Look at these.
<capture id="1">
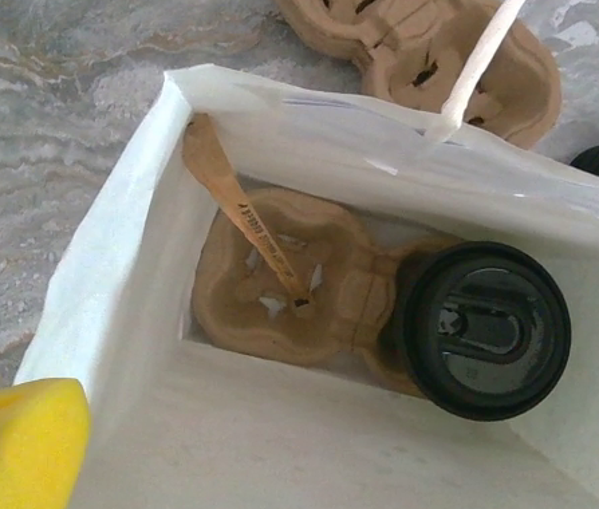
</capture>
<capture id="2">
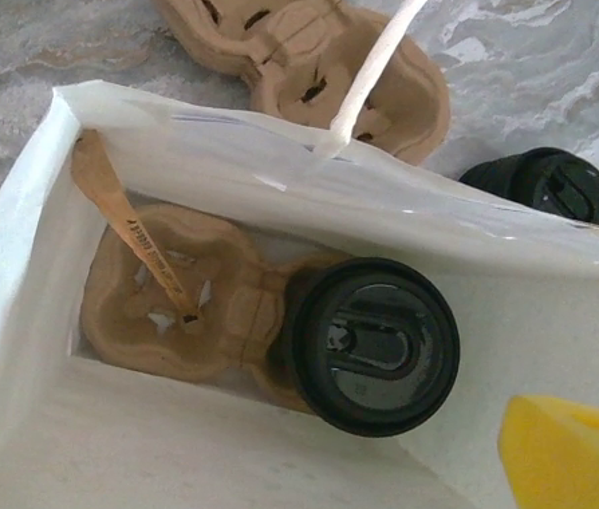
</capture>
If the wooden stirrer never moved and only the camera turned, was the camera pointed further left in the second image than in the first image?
No
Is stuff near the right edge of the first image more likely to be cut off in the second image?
No
